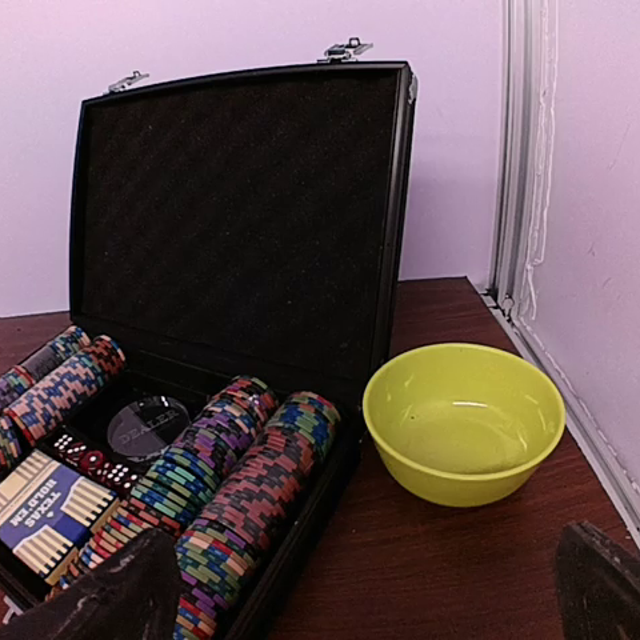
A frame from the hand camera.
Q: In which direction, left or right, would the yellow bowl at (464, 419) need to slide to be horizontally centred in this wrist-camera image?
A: Left
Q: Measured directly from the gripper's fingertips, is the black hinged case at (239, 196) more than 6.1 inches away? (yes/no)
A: Yes
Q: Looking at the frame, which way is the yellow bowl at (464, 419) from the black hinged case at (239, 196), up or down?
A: Down
